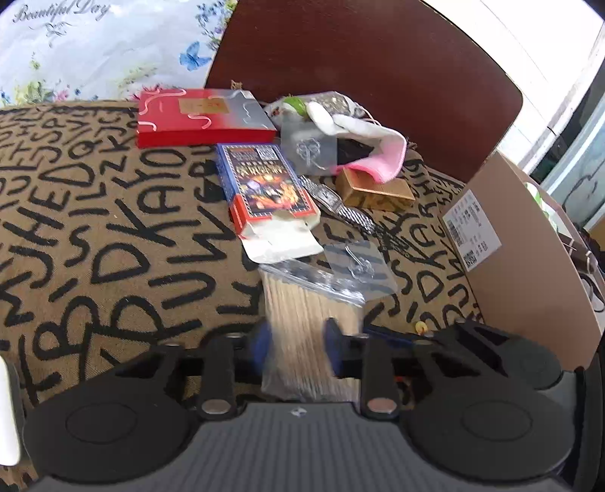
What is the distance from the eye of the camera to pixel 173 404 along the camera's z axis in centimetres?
5.5

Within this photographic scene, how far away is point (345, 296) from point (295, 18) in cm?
31.0

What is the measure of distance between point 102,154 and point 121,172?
3.6 centimetres

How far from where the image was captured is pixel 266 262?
0.196 meters

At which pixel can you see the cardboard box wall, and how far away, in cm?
[529, 265], 20.1 cm

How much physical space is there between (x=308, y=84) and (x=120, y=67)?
246 mm

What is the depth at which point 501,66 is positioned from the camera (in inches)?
12.63

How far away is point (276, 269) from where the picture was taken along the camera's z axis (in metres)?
0.192

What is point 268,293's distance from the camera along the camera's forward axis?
0.572 feet

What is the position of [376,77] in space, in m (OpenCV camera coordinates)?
(0.107, -0.241, 0.314)

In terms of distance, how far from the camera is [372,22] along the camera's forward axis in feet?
0.816

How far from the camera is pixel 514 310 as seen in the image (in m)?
0.213

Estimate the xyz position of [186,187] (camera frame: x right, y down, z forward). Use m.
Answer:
(-0.090, -0.056, 0.211)

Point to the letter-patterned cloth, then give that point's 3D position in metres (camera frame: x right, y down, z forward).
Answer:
(94, 234), at (-0.138, -0.015, 0.155)

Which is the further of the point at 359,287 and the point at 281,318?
the point at 359,287

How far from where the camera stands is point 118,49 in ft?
0.713

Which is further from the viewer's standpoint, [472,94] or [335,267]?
[472,94]

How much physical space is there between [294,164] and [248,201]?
3.49 inches

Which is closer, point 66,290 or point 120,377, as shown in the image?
point 120,377
